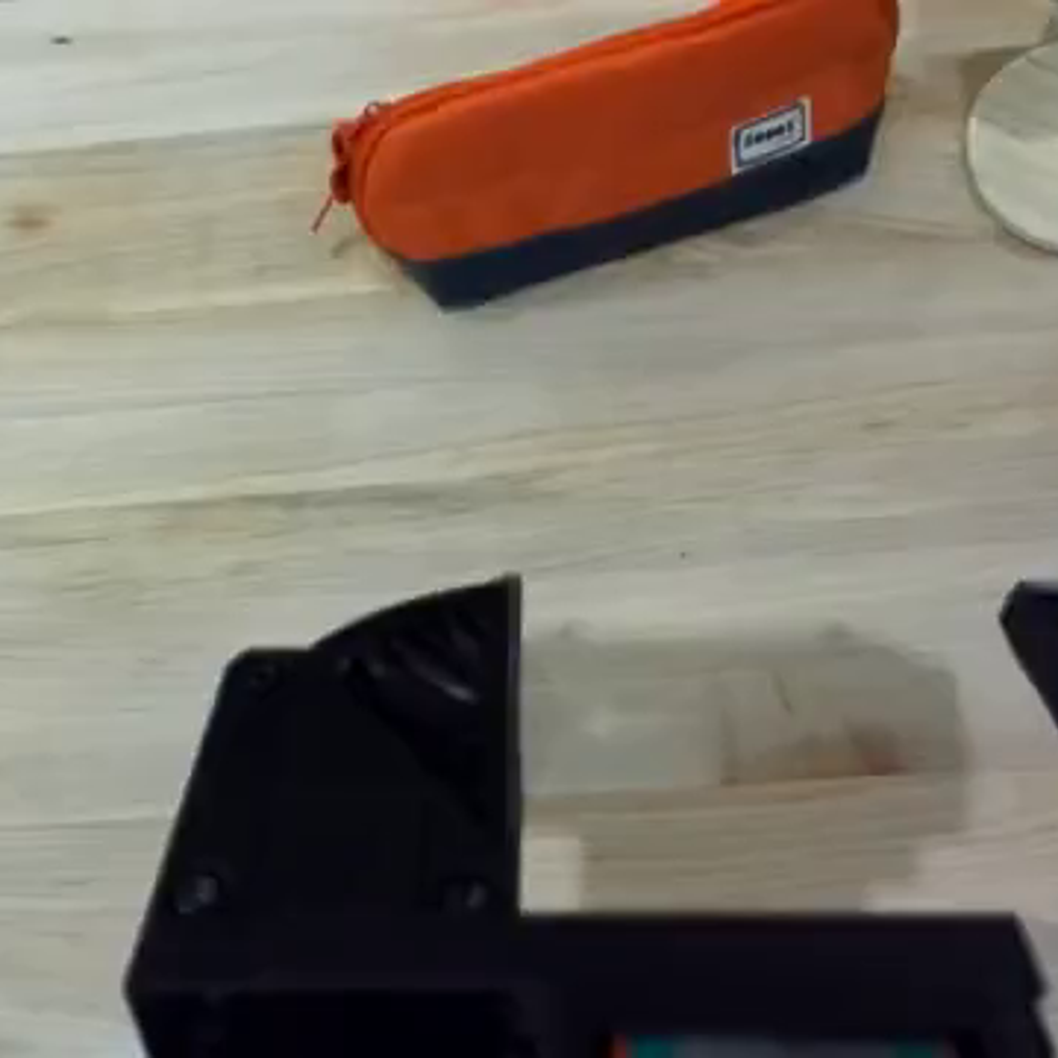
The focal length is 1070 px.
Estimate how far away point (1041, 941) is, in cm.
41.1
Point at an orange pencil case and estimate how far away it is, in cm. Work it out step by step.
Pixel: (542, 166)
Edge pixels: (363, 221), (887, 66)
Apparent span = sqrt((887 - 363)**2 + (221 - 66)**2) = 546 px
Physical span ~ 22.8 cm
Depth = focal length * physical span / apparent span = 1070 * 22.8 / 546 = 44.7 cm
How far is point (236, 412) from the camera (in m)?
0.497
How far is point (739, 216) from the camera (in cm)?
48.7
